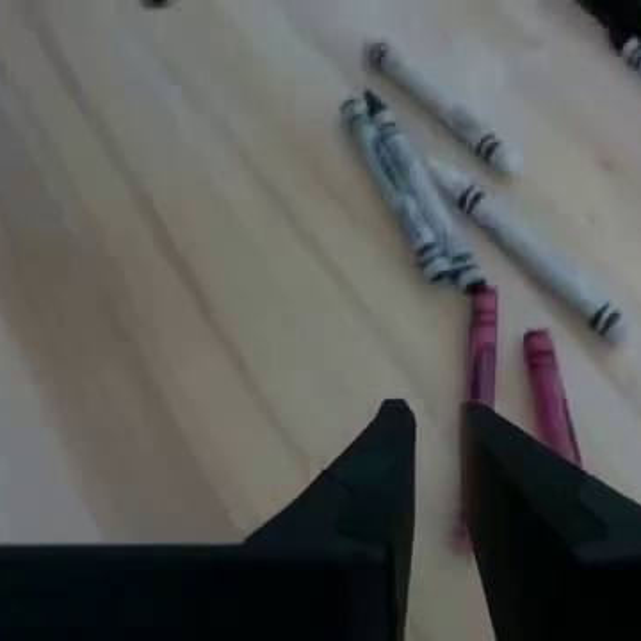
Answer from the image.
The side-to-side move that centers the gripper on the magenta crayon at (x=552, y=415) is 3.7 cm right.
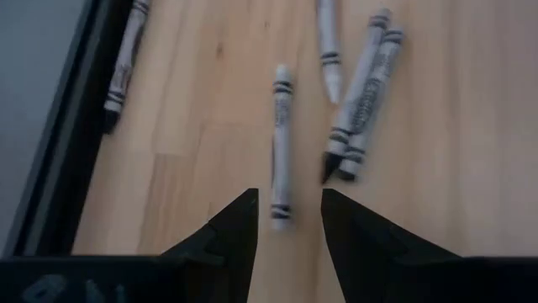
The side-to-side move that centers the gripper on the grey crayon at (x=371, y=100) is 3.6 cm right.
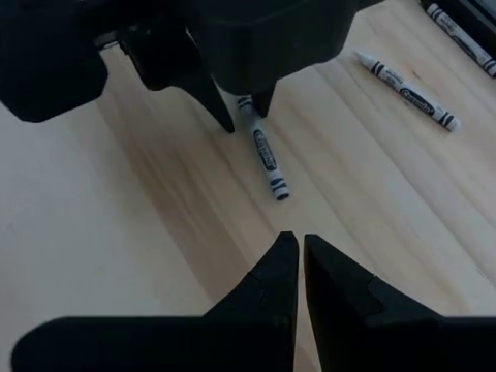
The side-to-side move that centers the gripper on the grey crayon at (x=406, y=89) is 8.5 cm right.
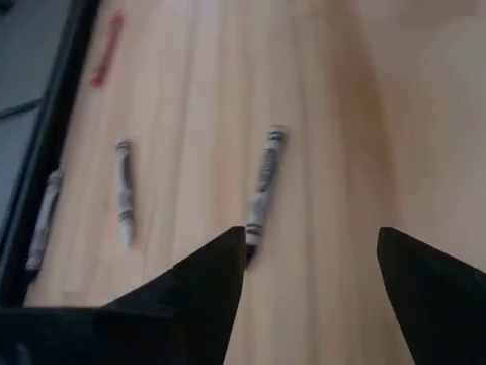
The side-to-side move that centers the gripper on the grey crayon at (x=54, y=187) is 20.4 cm left.
